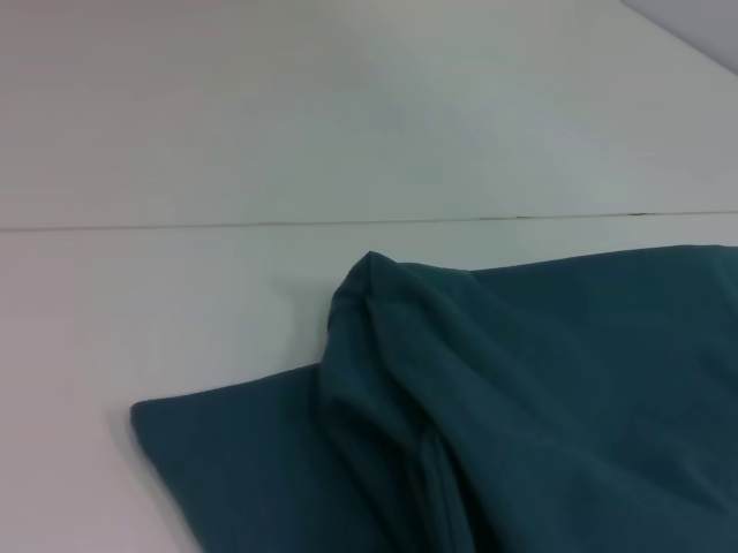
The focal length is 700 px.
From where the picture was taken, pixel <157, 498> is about 23.7 centimetres away.
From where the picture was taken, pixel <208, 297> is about 31.6 centimetres away.
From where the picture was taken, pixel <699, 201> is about 55.4 centimetres away.
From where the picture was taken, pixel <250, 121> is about 45.5 centimetres away.
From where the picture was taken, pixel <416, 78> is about 59.3 centimetres away.
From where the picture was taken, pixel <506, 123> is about 57.0 centimetres away.
